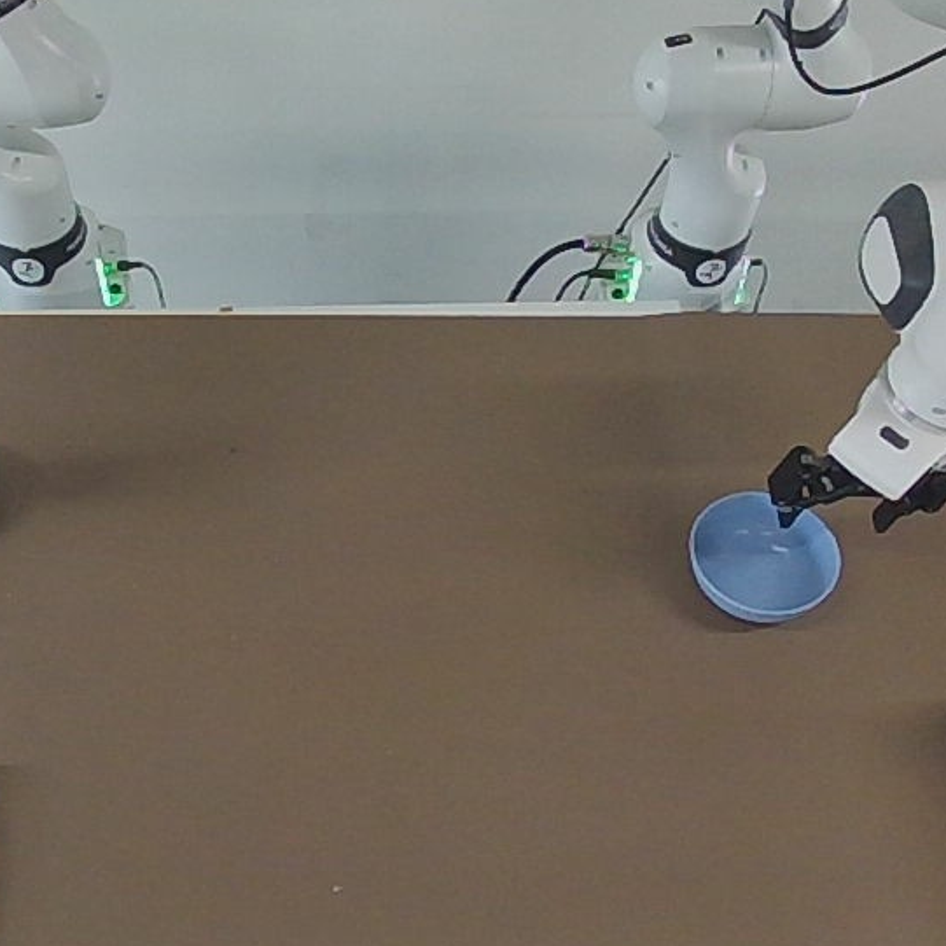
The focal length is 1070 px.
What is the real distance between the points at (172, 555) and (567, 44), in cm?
109.8
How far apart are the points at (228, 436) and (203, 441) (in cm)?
2.7
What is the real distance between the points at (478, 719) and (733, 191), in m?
0.688
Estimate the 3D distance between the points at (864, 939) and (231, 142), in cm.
146.5
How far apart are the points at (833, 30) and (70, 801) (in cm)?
103.4
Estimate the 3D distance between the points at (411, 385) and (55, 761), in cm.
54.5
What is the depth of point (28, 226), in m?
1.239
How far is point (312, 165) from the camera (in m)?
1.822
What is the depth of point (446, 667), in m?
0.986
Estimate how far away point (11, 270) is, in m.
1.285
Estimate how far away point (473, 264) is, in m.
2.016
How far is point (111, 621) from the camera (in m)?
1.006
